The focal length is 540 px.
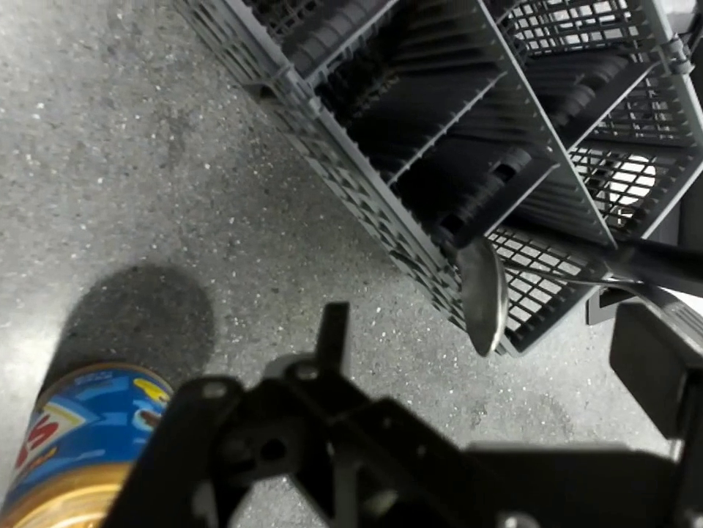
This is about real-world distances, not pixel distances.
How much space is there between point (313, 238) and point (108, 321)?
0.124m

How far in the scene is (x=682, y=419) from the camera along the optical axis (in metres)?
0.122

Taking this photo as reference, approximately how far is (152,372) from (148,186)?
10.5cm

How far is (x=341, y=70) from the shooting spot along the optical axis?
1.008ft

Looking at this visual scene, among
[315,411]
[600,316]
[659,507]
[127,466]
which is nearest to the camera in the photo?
[659,507]

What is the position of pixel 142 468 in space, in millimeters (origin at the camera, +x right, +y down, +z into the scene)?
(-34, 34, 90)

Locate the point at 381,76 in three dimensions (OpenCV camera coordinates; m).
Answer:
(0.017, -0.106, 0.305)

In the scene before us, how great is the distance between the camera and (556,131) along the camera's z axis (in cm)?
24.5

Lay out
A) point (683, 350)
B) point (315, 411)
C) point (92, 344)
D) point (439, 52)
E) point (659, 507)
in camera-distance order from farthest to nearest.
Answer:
point (92, 344) > point (439, 52) > point (683, 350) > point (315, 411) > point (659, 507)

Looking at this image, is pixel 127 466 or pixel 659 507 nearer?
pixel 659 507

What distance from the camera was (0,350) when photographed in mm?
290

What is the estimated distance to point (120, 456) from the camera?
0.223 metres

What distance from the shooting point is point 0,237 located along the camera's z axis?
0.275 metres

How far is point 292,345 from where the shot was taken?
1.152ft

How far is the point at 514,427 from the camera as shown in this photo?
0.453m

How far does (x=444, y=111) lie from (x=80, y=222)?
0.635ft

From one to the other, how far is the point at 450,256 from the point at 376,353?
16.8 centimetres

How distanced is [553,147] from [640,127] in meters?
0.087

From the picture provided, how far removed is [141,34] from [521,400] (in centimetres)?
37.9

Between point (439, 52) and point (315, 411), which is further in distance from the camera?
point (439, 52)

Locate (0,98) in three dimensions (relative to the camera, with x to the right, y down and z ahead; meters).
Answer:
(-0.162, -0.077, 0.259)

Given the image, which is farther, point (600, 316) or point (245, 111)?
point (600, 316)

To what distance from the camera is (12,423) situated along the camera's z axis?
0.303 m
